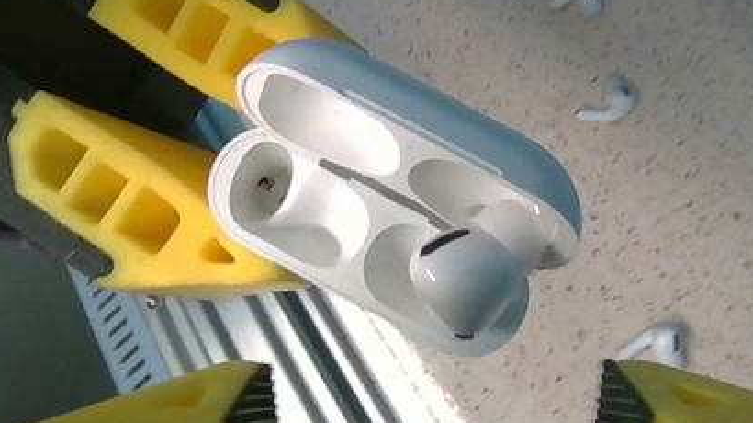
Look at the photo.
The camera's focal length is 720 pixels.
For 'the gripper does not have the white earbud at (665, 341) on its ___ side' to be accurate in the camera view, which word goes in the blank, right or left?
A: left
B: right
A
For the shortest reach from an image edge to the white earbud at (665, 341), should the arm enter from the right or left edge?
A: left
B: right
B
